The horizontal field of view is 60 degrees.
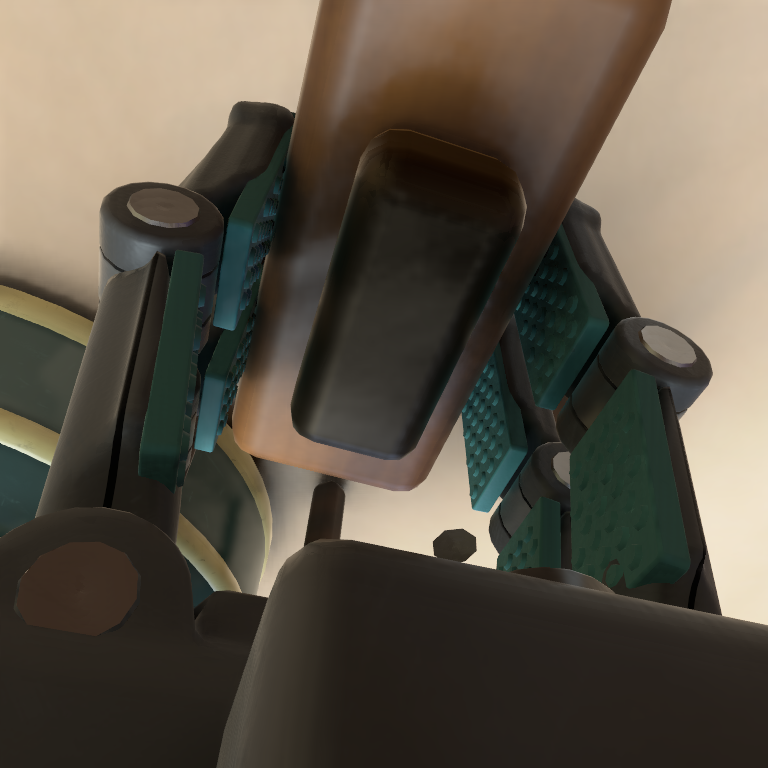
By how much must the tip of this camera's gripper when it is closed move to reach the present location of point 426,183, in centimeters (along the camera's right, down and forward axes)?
(0.5, -1.1, -4.4)

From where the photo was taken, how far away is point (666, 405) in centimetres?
9.1

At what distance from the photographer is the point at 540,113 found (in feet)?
0.329

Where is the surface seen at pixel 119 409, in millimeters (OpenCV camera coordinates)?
(-25, 2, 63)

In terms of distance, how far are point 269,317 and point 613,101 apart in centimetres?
7.1

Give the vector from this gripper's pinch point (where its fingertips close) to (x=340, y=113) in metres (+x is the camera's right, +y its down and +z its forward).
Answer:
(-0.007, -0.025, -0.033)

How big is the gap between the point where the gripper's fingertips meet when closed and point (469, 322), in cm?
3.3

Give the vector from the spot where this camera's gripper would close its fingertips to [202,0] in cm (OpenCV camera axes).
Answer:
(-11.1, -21.6, 26.7)

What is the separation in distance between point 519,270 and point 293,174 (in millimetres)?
43

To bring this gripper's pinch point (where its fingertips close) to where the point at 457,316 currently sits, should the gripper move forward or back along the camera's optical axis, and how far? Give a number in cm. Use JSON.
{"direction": "back", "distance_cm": 3.1}

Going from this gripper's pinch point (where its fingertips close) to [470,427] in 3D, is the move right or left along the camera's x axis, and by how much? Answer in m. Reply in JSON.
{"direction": "right", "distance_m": 0.018}

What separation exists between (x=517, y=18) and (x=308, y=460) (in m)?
0.099

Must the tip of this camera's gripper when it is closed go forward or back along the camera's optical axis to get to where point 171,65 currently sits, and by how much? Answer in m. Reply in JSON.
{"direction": "forward", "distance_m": 0.293}

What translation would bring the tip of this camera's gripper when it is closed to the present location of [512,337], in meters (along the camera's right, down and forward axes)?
(0.028, 0.007, 0.011)

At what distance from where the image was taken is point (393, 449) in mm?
124

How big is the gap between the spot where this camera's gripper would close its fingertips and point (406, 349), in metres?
0.029

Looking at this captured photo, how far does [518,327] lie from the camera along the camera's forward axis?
131 millimetres

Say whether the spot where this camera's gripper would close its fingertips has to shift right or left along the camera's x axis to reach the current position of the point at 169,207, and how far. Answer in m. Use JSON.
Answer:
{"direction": "left", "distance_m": 0.029}

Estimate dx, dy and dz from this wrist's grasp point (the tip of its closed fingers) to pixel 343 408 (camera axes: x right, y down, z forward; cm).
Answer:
(-0.8, 2.1, -1.7)

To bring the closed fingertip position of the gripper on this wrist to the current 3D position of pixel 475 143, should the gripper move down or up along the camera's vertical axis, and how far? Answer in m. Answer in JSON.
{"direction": "up", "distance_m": 0.021}
